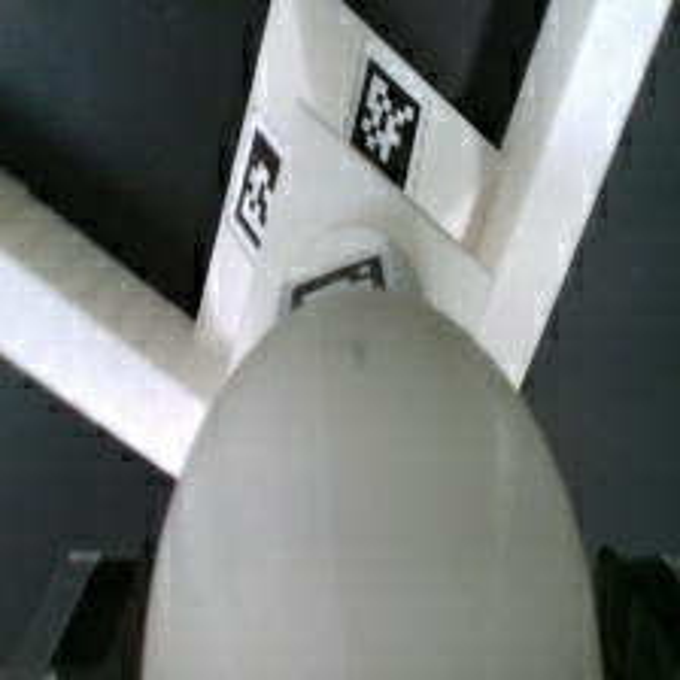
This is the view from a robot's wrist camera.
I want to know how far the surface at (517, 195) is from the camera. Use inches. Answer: around 6.6 in
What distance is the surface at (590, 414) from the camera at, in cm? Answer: around 21.3 cm
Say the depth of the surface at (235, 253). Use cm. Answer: around 18.5 cm
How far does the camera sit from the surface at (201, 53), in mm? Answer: around 175 mm
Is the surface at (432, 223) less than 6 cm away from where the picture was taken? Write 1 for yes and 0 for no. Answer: 0
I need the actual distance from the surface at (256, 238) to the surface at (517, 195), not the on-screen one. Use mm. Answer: around 94 mm
